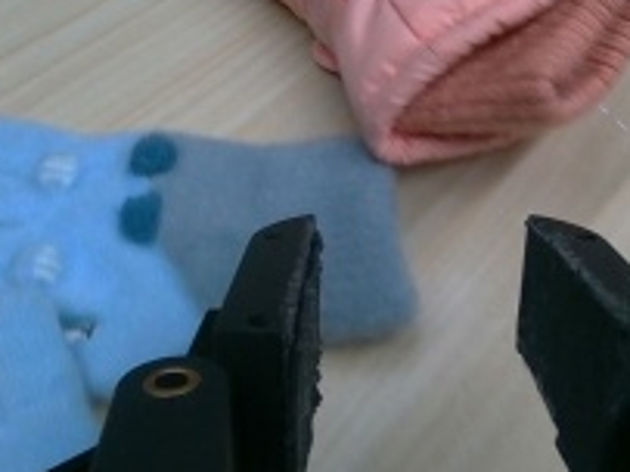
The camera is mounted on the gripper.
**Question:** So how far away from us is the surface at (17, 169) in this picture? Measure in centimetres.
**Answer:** 19.7 cm

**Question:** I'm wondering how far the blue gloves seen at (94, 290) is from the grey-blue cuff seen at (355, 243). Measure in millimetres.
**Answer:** 67 mm

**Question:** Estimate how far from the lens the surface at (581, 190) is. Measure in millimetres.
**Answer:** 180 mm

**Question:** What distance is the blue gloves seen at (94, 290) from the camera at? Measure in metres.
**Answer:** 0.174 m

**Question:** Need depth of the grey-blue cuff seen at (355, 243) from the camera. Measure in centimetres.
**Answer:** 17.3 cm

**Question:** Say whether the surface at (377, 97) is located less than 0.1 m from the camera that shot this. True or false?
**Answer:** false

